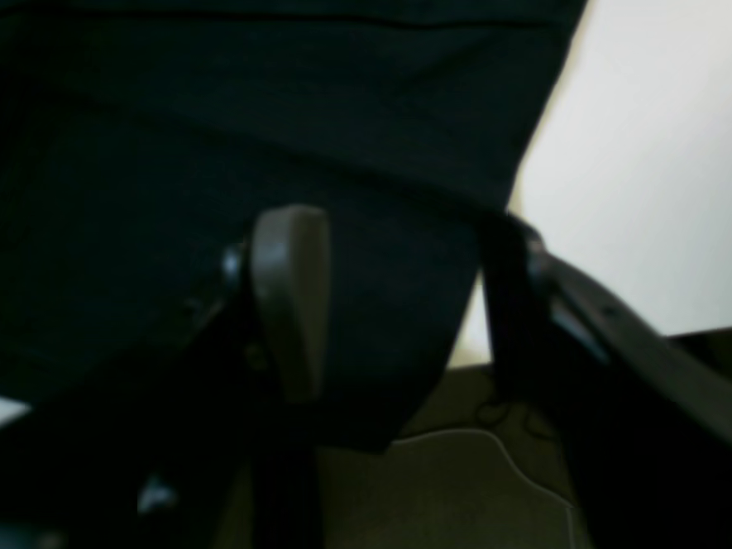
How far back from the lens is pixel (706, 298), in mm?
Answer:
170 millimetres.
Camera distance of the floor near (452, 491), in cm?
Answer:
88.2 centimetres.
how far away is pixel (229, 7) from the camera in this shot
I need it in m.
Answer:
0.175 metres.
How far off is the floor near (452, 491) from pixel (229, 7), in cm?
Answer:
91.1 centimetres.
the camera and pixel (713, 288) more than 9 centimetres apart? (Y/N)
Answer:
Y.
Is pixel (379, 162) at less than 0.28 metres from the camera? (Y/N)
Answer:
Y.
